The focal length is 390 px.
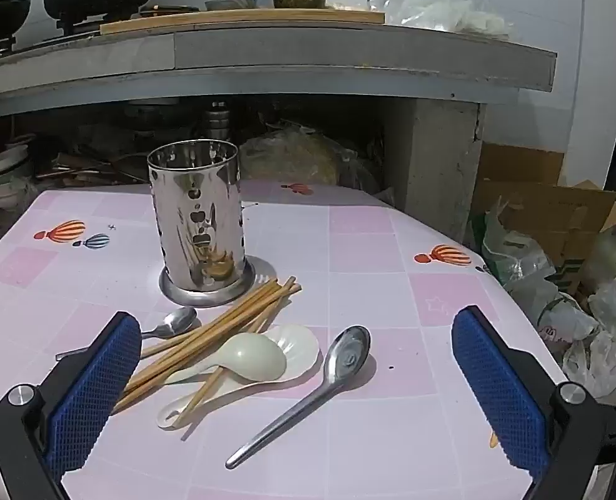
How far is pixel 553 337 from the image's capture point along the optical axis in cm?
86.0

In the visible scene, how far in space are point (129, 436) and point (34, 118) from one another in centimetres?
131.0

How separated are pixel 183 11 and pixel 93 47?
17.1 cm

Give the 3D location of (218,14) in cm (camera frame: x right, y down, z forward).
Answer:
(-12.9, -33.9, 46.9)

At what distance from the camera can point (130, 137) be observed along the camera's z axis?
36.76 inches

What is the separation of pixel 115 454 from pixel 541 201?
100.3 cm

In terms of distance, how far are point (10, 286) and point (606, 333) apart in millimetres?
1393

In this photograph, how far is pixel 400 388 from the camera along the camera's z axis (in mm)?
332

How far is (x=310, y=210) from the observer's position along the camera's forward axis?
626 millimetres

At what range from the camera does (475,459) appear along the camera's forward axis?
0.842 feet

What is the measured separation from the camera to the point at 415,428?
291mm

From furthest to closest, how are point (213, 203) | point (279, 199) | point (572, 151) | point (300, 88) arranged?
1. point (572, 151)
2. point (279, 199)
3. point (300, 88)
4. point (213, 203)

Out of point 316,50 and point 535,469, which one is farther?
point 316,50

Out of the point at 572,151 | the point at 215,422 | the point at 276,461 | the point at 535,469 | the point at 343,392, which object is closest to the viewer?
the point at 535,469

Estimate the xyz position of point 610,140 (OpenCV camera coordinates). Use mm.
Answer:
(1179, -380, 1102)

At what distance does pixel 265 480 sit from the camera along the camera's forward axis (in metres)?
0.251

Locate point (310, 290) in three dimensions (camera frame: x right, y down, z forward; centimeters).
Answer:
(0.3, 4.8, 45.7)

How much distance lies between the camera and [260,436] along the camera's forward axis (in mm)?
283

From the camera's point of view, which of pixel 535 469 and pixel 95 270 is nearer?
pixel 535 469

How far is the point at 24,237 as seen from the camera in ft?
1.701

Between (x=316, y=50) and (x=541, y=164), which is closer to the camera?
(x=316, y=50)

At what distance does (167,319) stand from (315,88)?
0.403 metres

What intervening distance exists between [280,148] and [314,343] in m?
0.447
